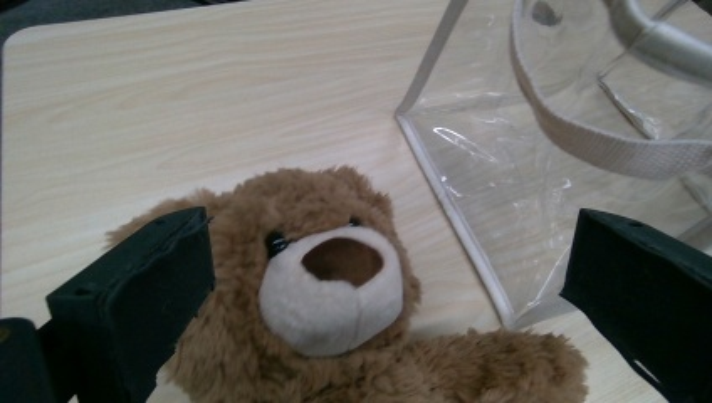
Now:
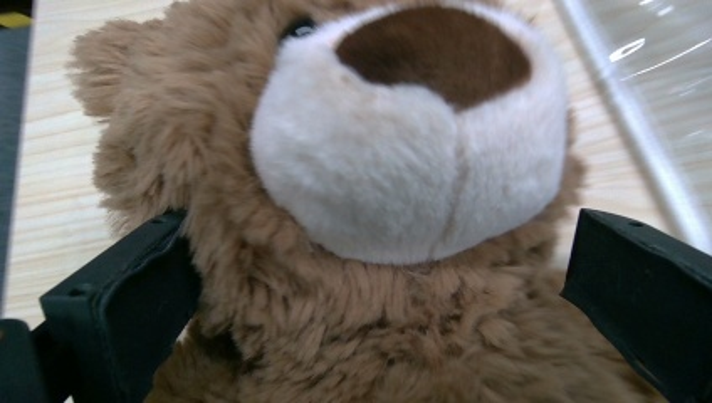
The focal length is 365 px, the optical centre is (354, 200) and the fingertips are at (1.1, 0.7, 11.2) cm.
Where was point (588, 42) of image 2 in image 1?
[429, 174]
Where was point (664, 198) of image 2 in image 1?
[481, 276]
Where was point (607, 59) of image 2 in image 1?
[441, 185]
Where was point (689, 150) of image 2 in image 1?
[489, 243]
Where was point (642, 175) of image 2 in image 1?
[468, 262]
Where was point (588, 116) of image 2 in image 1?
[434, 224]
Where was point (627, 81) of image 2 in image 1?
[454, 199]
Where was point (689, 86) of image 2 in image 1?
[488, 200]
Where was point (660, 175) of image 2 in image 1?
[478, 260]
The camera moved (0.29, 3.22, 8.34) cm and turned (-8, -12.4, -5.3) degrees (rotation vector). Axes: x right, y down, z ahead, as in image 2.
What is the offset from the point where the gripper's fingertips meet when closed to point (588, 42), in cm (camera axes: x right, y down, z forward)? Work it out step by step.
Same point in image 1: (429, 174)
Lens distortion: small
Corrected for the turn = (429, 174) rotated by (8, 12.4, 5.3) degrees = (524, 130)
Disparity in y = 130 − 42 = 88 px
Pixels from centre = 130 − 200 = -70 px
Depth = (focal length × move down − pixels from centre × move ahead) / disparity = (365 × 3.22 − (-70) × 8.34) / 88 = (1175.3 − (-583.8)) / 88 = 1759.1 / 88 = 20.0 cm
Right of the camera ≈ 13.0 cm
Down from the camera ≈ -8.7 cm
Offset = (right, down, depth) − fingertips = (13.0, -8.7, 20.0) − (1.1, 0.7, 11.2) = (11.9, -9.4, 8.8) cm
Would the fingertips close on that exact spot? no
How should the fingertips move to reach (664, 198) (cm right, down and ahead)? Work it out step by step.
Same point in image 1: (481, 276)
Lens distortion: small
Corrected for the turn = (481, 276) rotated by (8, 12.4, 5.3) degrees = (568, 245)
Disparity in x = 568 − 664 = -96 px
Pixels from centre = 568 − 354 = 214 px
Depth = (focal length × move right − pixels from centre × move ahead) / disparity = (365 × 0.29 − 214 × 8.34) / (-96) = (105.85 − 1784.76) / (-96) = -1678.91 / (-96) = 17.5 cm
Right of the camera = (x − centre x) × depth / focal length = (664 − 354) × 17.5 / 365 = 14.9 cm
Down from the camera = (y − centre y) × depth / focal length = (198 − 200) × 17.5 / 365 = -0.1 cm
Offset = (right, down, depth) − fingertips = (14.9, -0.1, 17.5) − (1.1, 0.7, 11.2) = (13.8, -0.8, 6.3) cm
Would the fingertips close on that exact spot? no
